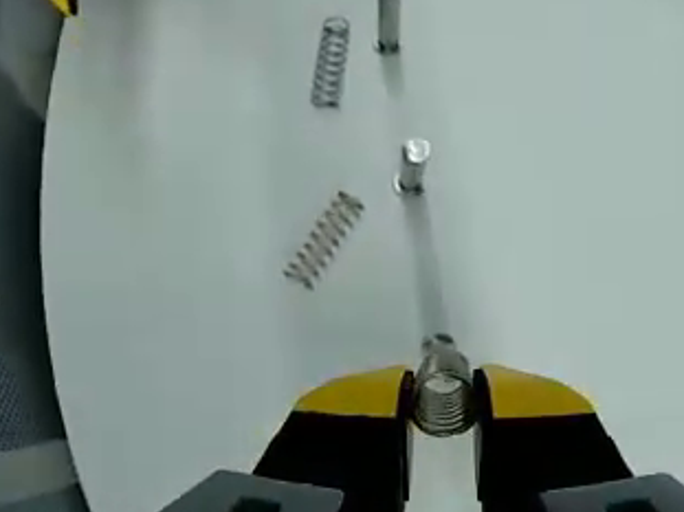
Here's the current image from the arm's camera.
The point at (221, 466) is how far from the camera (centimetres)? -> 22.8cm
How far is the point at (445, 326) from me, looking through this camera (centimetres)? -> 22.5cm
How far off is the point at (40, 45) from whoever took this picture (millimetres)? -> 283mm
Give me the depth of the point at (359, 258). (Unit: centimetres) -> 23.3cm
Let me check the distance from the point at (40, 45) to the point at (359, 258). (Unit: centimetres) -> 29.8cm
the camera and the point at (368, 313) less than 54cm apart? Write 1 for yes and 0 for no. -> 1
